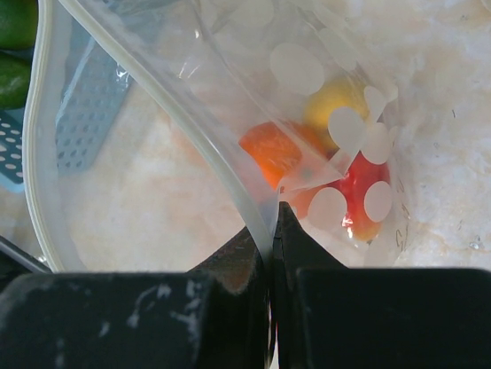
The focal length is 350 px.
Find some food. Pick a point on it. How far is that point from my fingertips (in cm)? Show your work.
Where the fingertips would meet: pixel (274, 206), depth ≈ 14.9 cm
Food: pixel (14, 69), depth ≈ 35.0 cm
Forward = object depth − fingertip depth = 35.0 − 14.9 = 20.1 cm
Right of the fingertips ≈ -27.1 cm
Down from the fingertips ≈ -11.1 cm
Straight-line distance = √(forward² + right² + down²) = √(20.1² + (-27.1)² + (-11.1)²) = 35.5 cm
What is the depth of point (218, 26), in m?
0.35
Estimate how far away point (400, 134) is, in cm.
31.6
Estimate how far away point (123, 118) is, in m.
0.38
